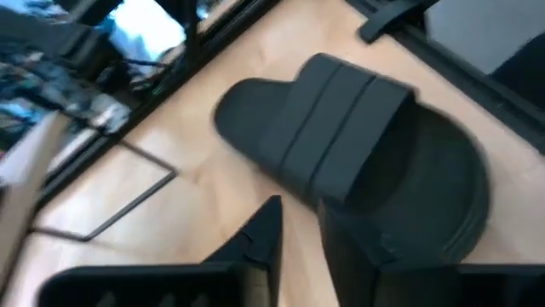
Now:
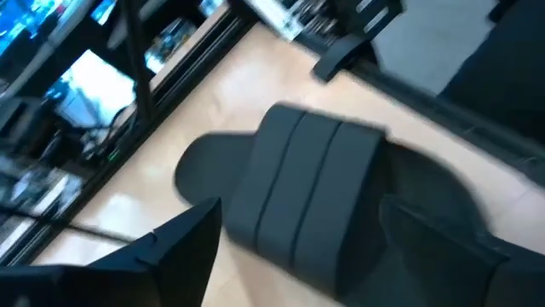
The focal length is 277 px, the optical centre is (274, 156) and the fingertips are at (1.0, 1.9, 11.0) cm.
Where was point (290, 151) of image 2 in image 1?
[323, 98]
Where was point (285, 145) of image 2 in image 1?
[319, 92]
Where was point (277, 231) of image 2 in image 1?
[299, 167]
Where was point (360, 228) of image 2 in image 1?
[372, 175]
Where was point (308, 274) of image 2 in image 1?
[320, 204]
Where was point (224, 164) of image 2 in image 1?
[260, 106]
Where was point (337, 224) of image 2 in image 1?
[353, 166]
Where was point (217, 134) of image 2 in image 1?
[257, 80]
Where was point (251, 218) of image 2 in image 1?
[278, 152]
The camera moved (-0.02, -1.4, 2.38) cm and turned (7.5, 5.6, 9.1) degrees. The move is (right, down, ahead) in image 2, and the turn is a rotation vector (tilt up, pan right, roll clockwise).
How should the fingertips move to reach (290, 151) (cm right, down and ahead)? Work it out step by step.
Match in image 1: (323, 98)
Lens distortion: small
With the camera's turn undone = (323, 98) rotated by (-7.5, -5.6, -9.1) degrees = (288, 131)
Disparity in y = 131 − 151 = -20 px
Pixels from centre = 131 − 156 = -25 px
Depth = (focal length × move down − pixels from centre × move ahead) ÷ disparity = (277 × (-1.4) − (-25) × 2.38) ÷ (-20) = (-387.8 − (-59.5)) ÷ (-20) = -328.3 ÷ (-20) = 16.4 cm
Right of the camera = (x − centre x) × depth ÷ focal length = (290 − 274) × 16.4 ÷ 277 = 0.9 cm
Down from the camera = (y − centre y) × depth ÷ focal length = (151 − 156) × 16.4 ÷ 277 = -0.3 cm
From the fingertips = (right, down, depth) − fingertips = (0.9, -0.3, 16.4) − (1.0, 1.9, 11.0) = (-0.1, -2.2, 5.4) cm
Between the fingers? no
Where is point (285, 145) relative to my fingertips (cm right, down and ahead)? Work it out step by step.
Match in image 1: (319, 92)
Lens distortion: small
With the camera's turn undone = (319, 92) rotated by (-7.5, -5.6, -9.1) degrees = (283, 126)
Disparity in y = 126 − 145 = -19 px
Pixels from centre = 126 − 156 = -30 px
Depth = (focal length × move down − pixels from centre × move ahead) ÷ disparity = (277 × (-1.4) − (-30) × 2.38) ÷ (-19) = (-387.8 − (-71.4)) ÷ (-19) = -316.4 ÷ (-19) = 16.7 cm
Right of the camera = (x − centre x) × depth ÷ focal length = (285 − 274) × 16.7 ÷ 277 = 0.7 cm
Down from the camera = (y − centre y) × depth ÷ focal length = (145 − 156) × 16.7 ÷ 277 = -0.7 cm
From the fingertips = (right, down, depth) − fingertips = (0.7, -0.7, 16.7) − (1.0, 1.9, 11.0) = (-0.3, -2.6, 5.7) cm
Between the fingers? no
